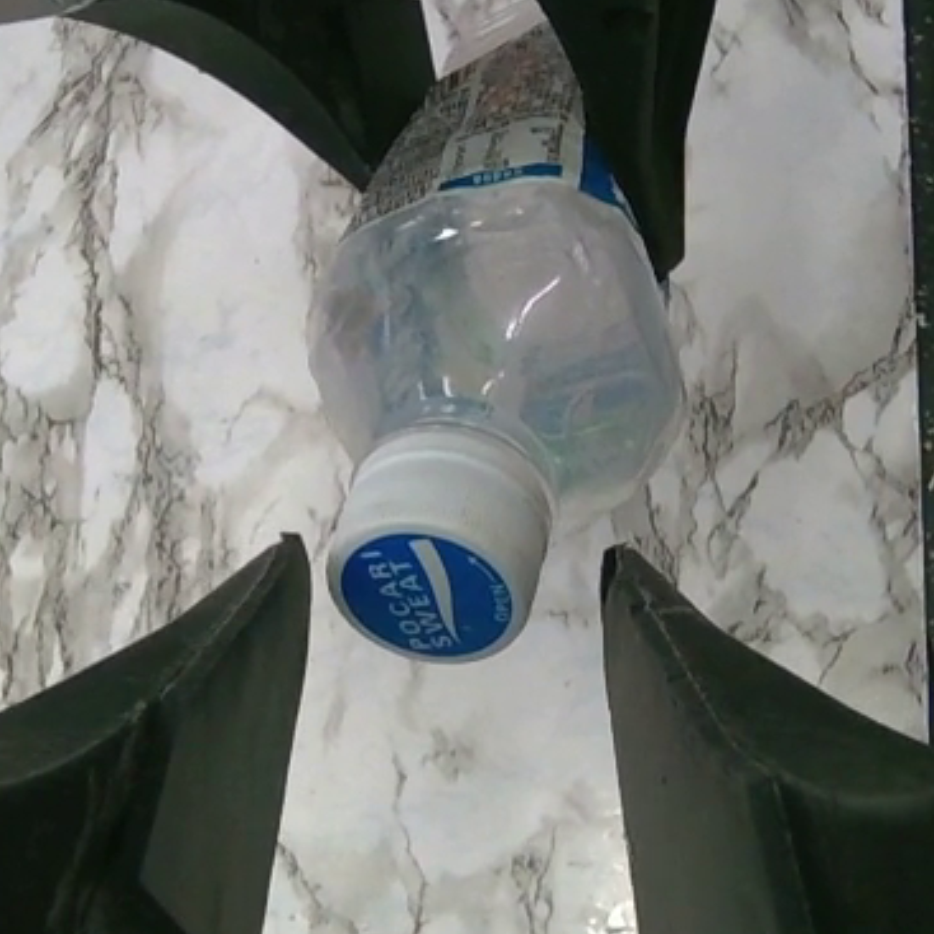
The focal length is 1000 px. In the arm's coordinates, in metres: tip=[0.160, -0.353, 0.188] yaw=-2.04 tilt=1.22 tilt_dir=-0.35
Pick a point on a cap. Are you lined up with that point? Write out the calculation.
Cap: pixel (444, 533)
Spot straight below the gripper: (455, 575)
Offset right in the image: about 0.004 m
Offset up in the image: about 0.002 m
Image right, in the arm's axes = (cos(yaw), sin(yaw)) = (cos(-2.04), sin(-2.04)) = (-0.452, -0.892)
Image up, in the arm's axes = (-sin(yaw), cos(yaw)) = (0.892, -0.452)
Move = offset right * image right + offset up * image up = 0.004 * (-0.452, -0.892) + 0.002 * (0.892, -0.452) = (0.000, -0.004) m
Target = tip + move = (0.160, -0.353) + (0.000, -0.004) = (0.160, -0.357) m
Length of the move = sqrt(0.000^2 + (-0.004)^2) = 0.004 m
Lined up (within 0.02 m)? 0.004 < 0.02, so yes
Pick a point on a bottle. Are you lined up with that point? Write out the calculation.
Bottle: pixel (494, 362)
Spot straight below the gripper: (455, 575)
Offset right in the image: about 0.007 m
Offset up in the image: about 0.033 m
Image right, in the arm's axes = (cos(yaw), sin(yaw)) = (cos(-2.04), sin(-2.04)) = (-0.452, -0.892)
Image up, in the arm's axes = (-sin(yaw), cos(yaw)) = (0.892, -0.452)
Move = offset right * image right + offset up * image up = 0.007 * (-0.452, -0.892) + 0.033 * (0.892, -0.452) = (0.026, -0.021) m
Target = tip + move = (0.160, -0.353) + (0.026, -0.021) = (0.186, -0.374) m
Length of the move = sqrt(0.026^2 + (-0.021)^2) = 0.033 m
Lined up (within 0.02 m)? 0.033 >= 0.02, so no
